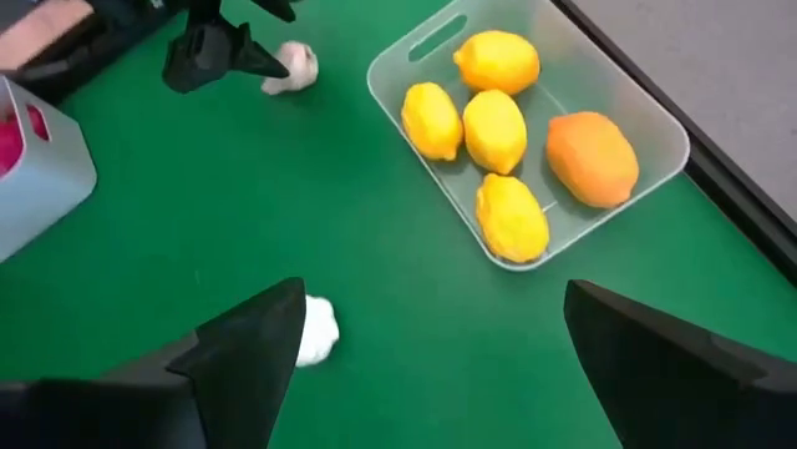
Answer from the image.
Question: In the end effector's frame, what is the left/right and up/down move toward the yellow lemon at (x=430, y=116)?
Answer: right: 0.5 in, up: 1.0 in

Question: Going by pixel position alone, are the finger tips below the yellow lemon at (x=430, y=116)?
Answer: yes

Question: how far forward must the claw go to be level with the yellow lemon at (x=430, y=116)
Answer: 9.2 in

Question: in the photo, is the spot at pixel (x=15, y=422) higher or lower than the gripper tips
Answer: lower

